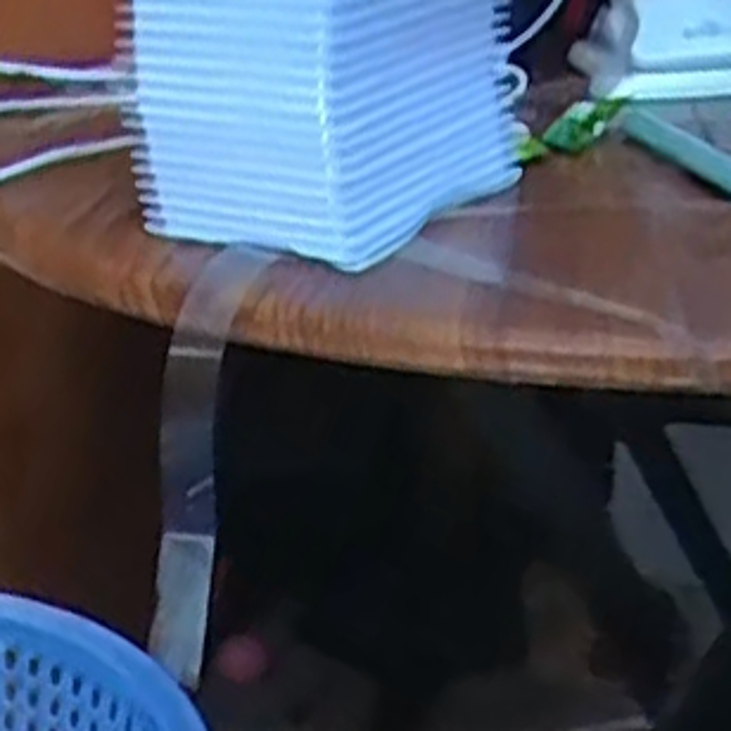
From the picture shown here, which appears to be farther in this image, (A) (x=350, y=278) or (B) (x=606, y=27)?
(B) (x=606, y=27)

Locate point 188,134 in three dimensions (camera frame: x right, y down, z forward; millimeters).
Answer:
(-61, -80, 465)

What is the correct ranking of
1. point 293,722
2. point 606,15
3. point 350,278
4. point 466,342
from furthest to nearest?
1. point 293,722
2. point 606,15
3. point 350,278
4. point 466,342

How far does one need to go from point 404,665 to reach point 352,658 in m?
0.05

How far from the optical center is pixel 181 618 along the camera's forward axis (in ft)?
1.53

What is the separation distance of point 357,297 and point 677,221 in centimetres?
12.1

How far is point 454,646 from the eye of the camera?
1243mm

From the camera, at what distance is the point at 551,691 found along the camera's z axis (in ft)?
4.03

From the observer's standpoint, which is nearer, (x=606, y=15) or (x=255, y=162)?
(x=255, y=162)

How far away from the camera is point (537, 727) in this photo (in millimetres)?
1253

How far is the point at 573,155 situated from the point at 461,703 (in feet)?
2.74

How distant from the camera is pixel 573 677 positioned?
47.50 inches

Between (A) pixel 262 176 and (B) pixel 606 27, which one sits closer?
(A) pixel 262 176

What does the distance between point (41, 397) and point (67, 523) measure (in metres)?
0.12

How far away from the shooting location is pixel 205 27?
17.53 inches

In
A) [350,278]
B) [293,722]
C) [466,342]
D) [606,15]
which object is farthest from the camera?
[293,722]

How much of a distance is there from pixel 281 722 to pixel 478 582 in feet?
1.09

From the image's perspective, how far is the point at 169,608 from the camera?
46.9cm

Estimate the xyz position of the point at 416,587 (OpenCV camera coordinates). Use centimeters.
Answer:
(4.7, 20.6, 122.1)

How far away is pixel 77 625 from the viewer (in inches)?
18.19

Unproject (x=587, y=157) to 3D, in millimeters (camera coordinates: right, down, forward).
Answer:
(90, -84, 550)

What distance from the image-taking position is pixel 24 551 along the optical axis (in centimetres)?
105.4

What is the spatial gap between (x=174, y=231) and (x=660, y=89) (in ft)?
0.85
